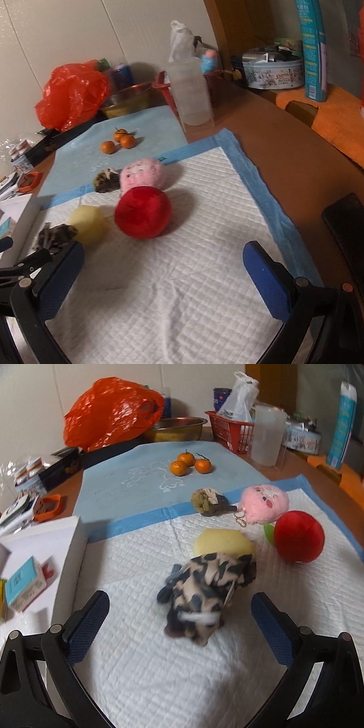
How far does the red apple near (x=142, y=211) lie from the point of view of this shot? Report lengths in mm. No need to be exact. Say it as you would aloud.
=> two hundred eleven millimetres
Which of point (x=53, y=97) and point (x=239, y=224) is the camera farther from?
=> point (x=53, y=97)
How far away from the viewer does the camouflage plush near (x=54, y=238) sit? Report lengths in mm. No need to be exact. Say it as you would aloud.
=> one hundred eighty-nine millimetres
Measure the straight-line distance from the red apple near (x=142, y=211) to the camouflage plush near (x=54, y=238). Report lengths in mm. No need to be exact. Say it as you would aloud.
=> one hundred twenty-one millimetres
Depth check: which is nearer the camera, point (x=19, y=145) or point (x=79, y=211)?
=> point (x=79, y=211)
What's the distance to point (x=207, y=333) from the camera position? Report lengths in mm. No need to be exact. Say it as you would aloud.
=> one hundred thirty-seven millimetres
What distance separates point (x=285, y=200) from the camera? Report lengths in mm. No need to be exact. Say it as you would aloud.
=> two hundred twenty-two millimetres
